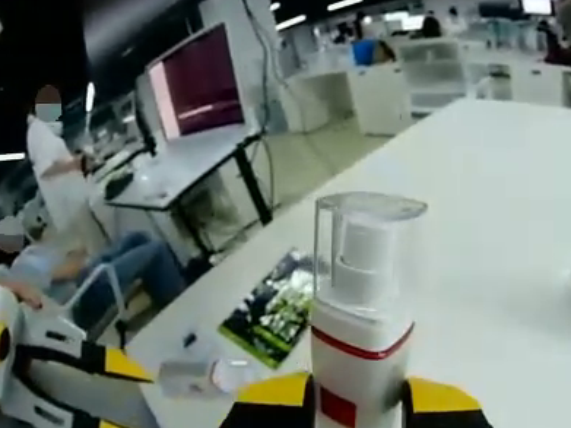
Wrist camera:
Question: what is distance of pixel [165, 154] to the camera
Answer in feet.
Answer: about 2.4 feet

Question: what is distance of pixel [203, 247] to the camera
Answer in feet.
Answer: about 5.7 feet

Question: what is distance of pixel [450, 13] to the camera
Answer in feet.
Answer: about 11.7 feet

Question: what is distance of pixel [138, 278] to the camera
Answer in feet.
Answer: about 4.4 feet

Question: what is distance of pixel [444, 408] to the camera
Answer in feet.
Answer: about 0.2 feet

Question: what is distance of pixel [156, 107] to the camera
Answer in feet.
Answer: about 2.5 feet

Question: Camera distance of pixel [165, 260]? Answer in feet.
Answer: about 4.8 feet

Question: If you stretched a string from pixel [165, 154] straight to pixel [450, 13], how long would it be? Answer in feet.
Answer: about 16.2 feet

